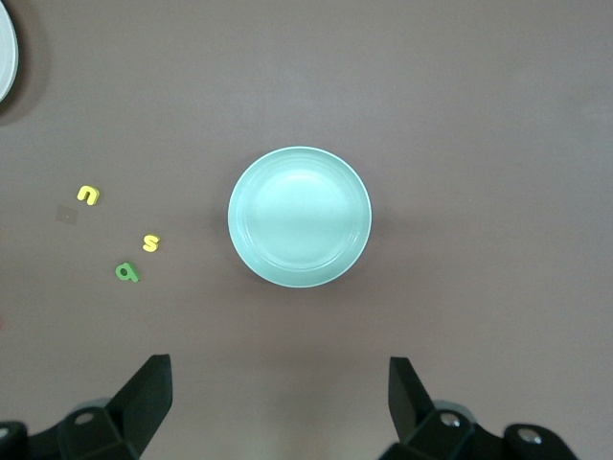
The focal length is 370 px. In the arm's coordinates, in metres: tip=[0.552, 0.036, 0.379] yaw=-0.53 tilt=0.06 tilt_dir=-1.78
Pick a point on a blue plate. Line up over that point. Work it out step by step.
Blue plate: at (299, 211)
Where the gripper would land: (293, 227)
Gap right in the image ≈ 0.009 m
Gap up in the image ≈ 0.025 m
Image right, in the arm's axes = (cos(yaw), sin(yaw)) = (cos(-0.53), sin(-0.53)) = (0.863, -0.506)
Image up, in the arm's axes = (-sin(yaw), cos(yaw)) = (0.506, 0.863)
Move = gap right * image right + gap up * image up = 0.009 * (0.863, -0.506) + 0.025 * (0.506, 0.863) = (0.020, 0.017) m
Target = tip + move = (0.552, 0.036) + (0.020, 0.017) = (0.572, 0.053) m
Length of the move = sqrt(0.020^2 + 0.017^2) = 0.026 m
Lined up before the move (within 0.02 m)? 0.026 >= 0.02, so no
